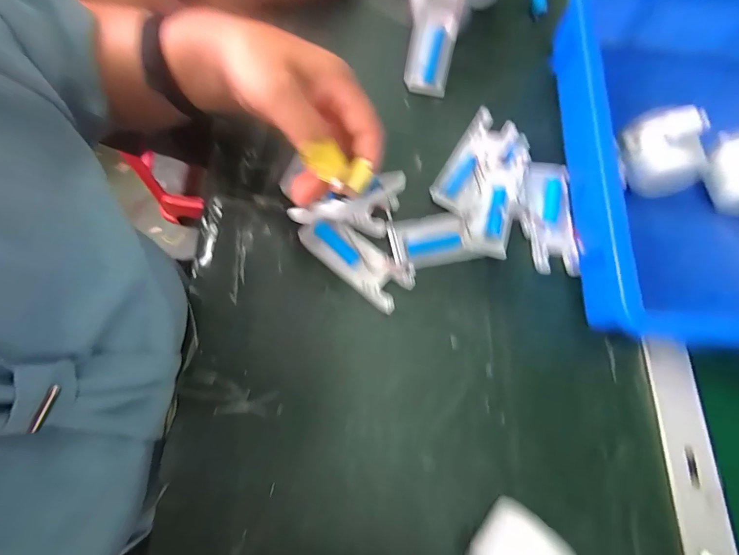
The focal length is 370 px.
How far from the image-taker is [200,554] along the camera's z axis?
0.881 feet

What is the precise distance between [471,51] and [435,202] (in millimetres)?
203

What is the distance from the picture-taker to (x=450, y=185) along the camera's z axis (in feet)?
1.186

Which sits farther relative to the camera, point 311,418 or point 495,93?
point 495,93

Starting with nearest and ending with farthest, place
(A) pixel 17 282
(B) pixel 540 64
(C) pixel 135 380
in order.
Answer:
(A) pixel 17 282 < (C) pixel 135 380 < (B) pixel 540 64

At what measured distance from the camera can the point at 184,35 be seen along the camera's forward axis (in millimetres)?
250

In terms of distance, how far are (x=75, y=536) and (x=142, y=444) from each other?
5.8 cm

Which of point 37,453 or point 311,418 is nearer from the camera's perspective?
point 37,453

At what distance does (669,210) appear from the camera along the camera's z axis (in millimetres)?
365

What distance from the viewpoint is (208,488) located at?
280 mm

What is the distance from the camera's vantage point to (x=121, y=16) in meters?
0.282

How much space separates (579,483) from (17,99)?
0.459 m

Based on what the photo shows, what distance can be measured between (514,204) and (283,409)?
0.280 m

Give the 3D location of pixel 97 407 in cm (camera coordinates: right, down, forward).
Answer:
(-16.6, 7.9, 22.3)

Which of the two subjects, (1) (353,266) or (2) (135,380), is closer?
(2) (135,380)

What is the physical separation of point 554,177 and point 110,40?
1.309 ft

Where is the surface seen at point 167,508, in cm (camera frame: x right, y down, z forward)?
(-14.8, 17.0, 26.9)

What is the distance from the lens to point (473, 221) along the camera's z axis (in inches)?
13.39

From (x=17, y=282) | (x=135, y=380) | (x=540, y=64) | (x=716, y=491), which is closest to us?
(x=17, y=282)

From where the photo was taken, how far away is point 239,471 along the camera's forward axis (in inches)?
11.29

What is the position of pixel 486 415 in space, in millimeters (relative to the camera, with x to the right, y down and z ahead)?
(97, 115, 307)

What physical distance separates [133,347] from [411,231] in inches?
9.49

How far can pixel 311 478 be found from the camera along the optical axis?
29.2 cm
